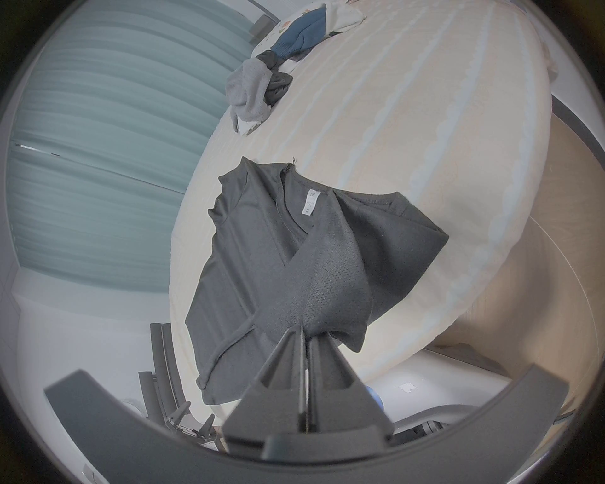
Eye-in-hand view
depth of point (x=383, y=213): 125 millimeters
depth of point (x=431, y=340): 101 millimeters
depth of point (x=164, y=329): 1558 millimeters
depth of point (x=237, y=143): 441 millimeters
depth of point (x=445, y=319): 95 millimeters
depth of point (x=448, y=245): 99 millimeters
